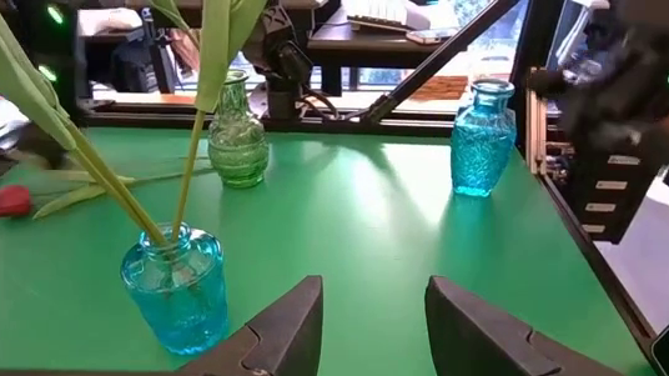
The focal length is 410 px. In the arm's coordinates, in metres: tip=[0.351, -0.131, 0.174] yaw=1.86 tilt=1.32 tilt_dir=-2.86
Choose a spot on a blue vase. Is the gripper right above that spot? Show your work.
Blue vase: at (174, 287)
Where the gripper would land: below the picture
Gap right in the picture ≈ -0.116 m
Gap up in the picture ≈ 0.128 m
Picture right, in the arm's axes = (cos(yaw), sin(yaw)) = (cos(1.86), sin(1.86)) = (-0.285, 0.958)
Picture up, in the arm's axes = (-sin(yaw), cos(yaw)) = (-0.958, -0.285)
Move = gap right × picture right + gap up × picture up = -0.116 × (-0.285, 0.958) + 0.128 × (-0.958, -0.285) = (-0.090, -0.148) m
Target = tip + move = (0.351, -0.131) + (-0.090, -0.148) = (0.261, -0.279) m
Distance to move = √((-0.090)² + (-0.148)²) = 0.173 m
Lined up (within 0.02 m)? 0.173 ≥ 0.02, so no
